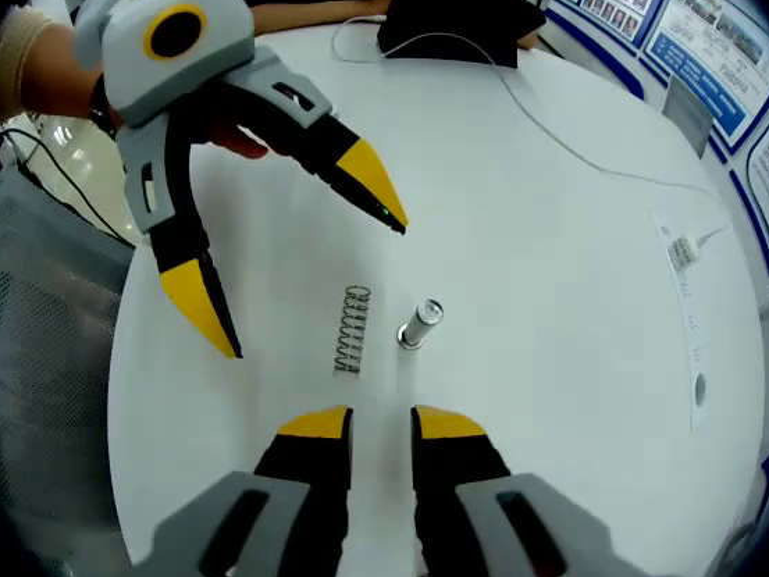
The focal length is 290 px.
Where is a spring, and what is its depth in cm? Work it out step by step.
Location: (353, 321)
Opposite edges: (346, 372), (358, 285)
Size in the image = √((358 - 346)² + (372 - 285)²) = 88 px
True size ≈ 5.6 cm
Depth = focal length · true size / size in the image = 290 · 5.6 / 88 = 18.5 cm
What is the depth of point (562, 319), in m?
0.192
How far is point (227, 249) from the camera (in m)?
0.196
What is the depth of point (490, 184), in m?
0.240
